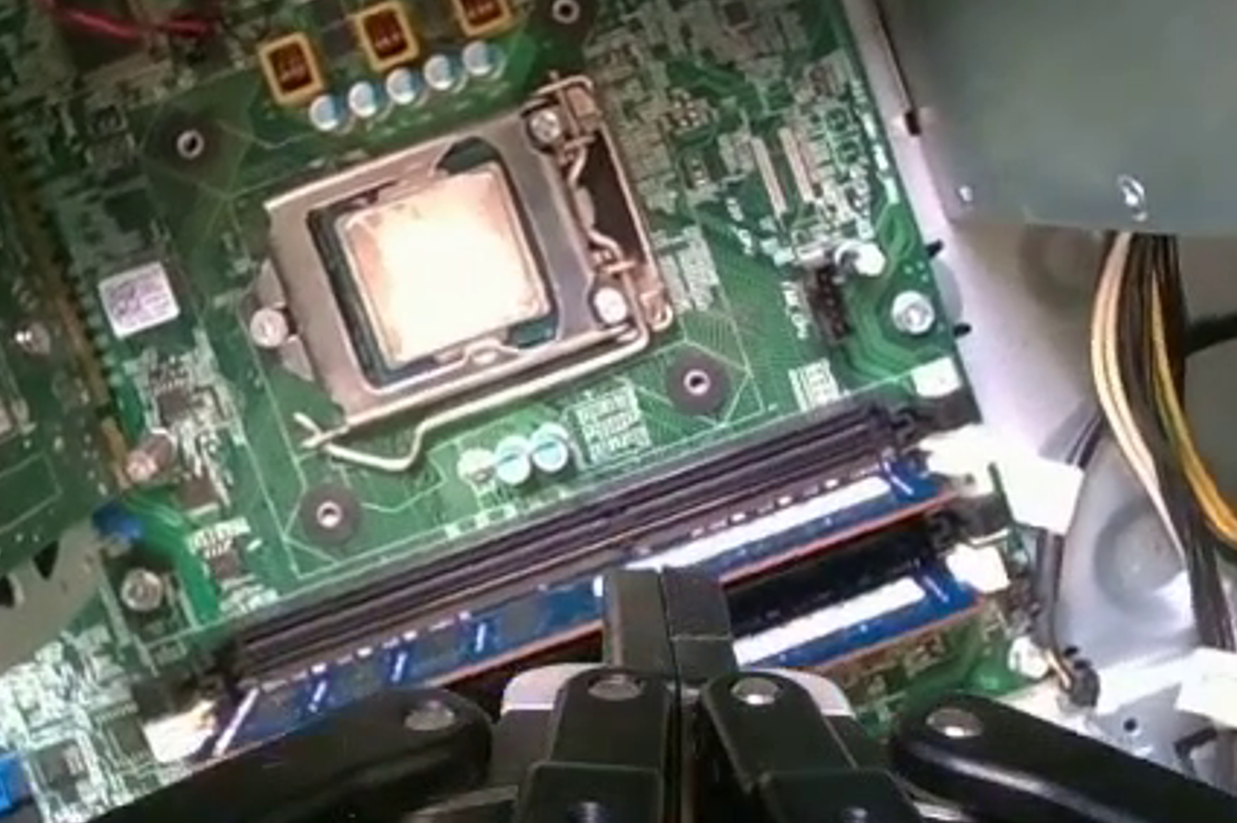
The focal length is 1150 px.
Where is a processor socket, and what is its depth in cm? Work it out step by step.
Position in the image: (458, 274)
Opposite edges: (293, 337), (634, 202)
Size in pixels = sqrt((634 - 293)**2 + (337 - 202)**2) = 367 px
Actual size ~ 6.9 cm
Depth = focal length * actual size / size in pixels = 1150 * 6.9 / 367 = 21.6 cm
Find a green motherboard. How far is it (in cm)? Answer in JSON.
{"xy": [379, 173], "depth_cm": 21.4}
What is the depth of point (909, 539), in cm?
20.7
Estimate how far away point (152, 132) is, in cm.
21.6
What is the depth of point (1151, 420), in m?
0.221
